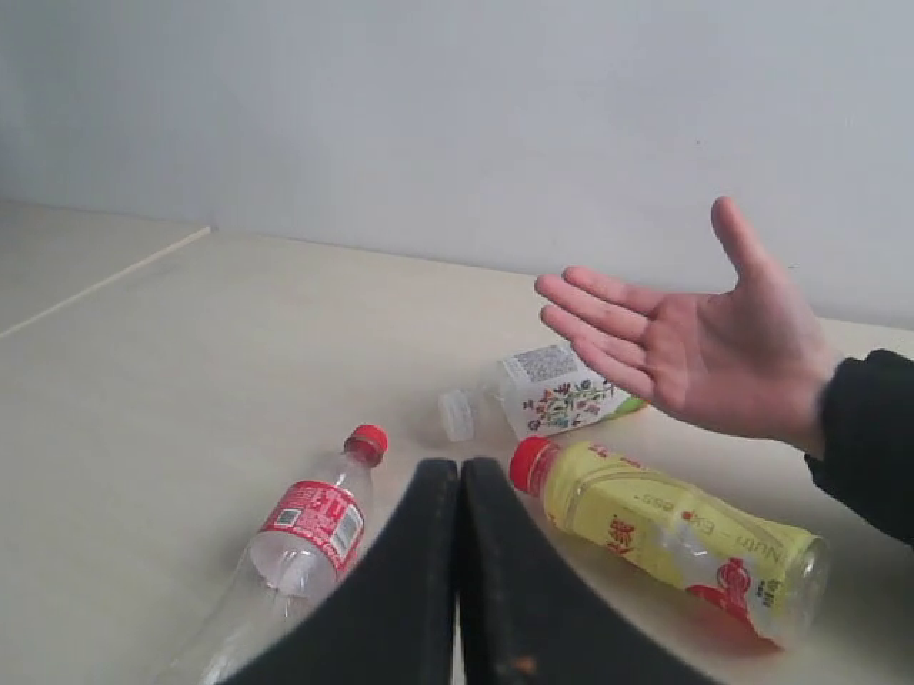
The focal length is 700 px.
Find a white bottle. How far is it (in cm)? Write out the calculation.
Location: (540, 388)
Edges: (526, 353), (548, 434)
Span in pixels = sqrt((548 - 526)**2 + (434 - 353)**2) = 84 px
Physical span ~ 6.9 cm
Distance from the camera = focal length * physical span / span in pixels = 700 * 6.9 / 84 = 57.5 cm
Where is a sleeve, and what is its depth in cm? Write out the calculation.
Location: (864, 471)
Edges: (859, 360), (859, 514)
Span in pixels = 514 - 360 = 154 px
Physical span ~ 8.3 cm
Distance from the camera = focal length * physical span / span in pixels = 700 * 8.3 / 154 = 37.7 cm
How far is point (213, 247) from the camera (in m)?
1.062
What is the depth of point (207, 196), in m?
1.100
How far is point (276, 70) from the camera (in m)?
0.900
